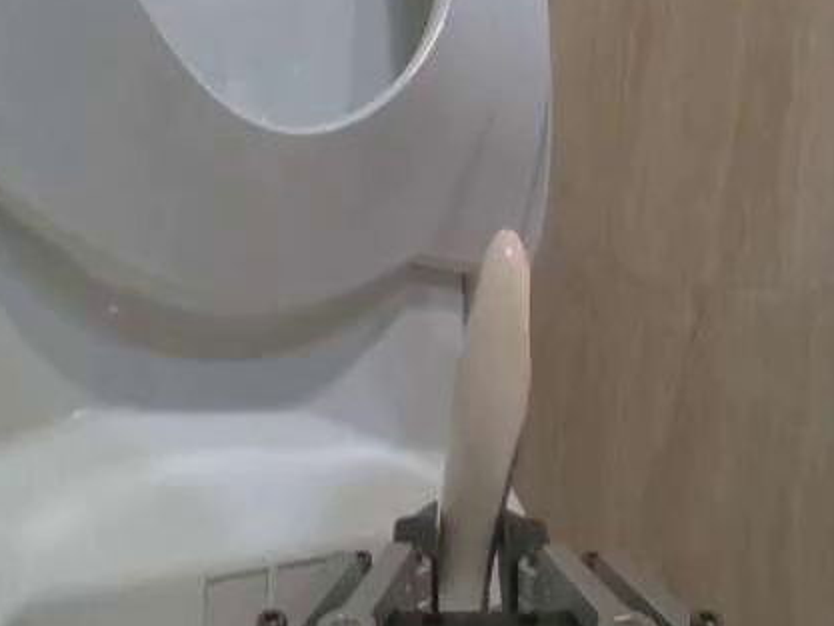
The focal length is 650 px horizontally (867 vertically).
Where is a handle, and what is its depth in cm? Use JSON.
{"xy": [491, 389], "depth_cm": 19.5}
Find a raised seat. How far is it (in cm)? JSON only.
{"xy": [199, 229], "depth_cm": 28.4}
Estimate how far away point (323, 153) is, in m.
0.31
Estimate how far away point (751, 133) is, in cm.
63.6
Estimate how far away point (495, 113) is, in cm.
38.2
